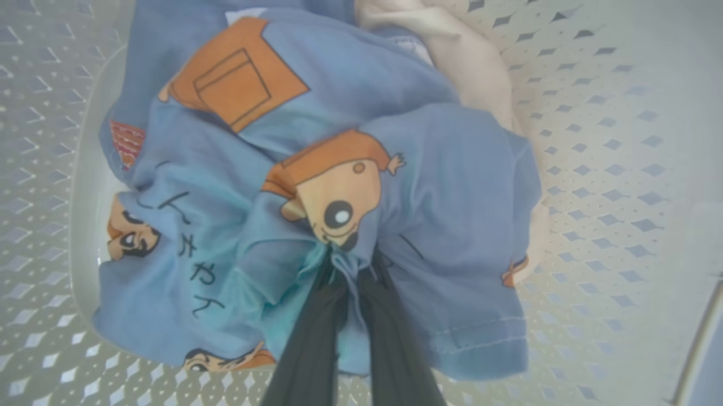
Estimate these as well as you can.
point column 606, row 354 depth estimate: 118 millimeters
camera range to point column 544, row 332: 141 millimeters
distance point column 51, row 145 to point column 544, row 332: 239 millimeters
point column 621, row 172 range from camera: 116 millimeters
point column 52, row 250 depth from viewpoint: 112 millimeters
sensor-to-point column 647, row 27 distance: 79 millimeters
